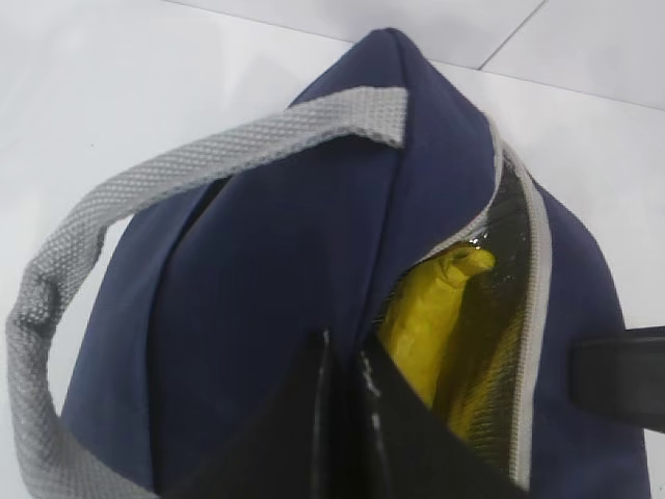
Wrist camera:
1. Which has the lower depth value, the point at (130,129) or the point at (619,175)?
point at (130,129)
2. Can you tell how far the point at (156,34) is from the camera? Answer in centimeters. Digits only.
40.0
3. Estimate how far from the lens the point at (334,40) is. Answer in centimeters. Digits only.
46.3
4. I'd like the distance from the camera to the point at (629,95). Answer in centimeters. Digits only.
55.5
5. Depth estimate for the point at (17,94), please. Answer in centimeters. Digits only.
34.0
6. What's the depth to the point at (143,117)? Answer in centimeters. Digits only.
36.8
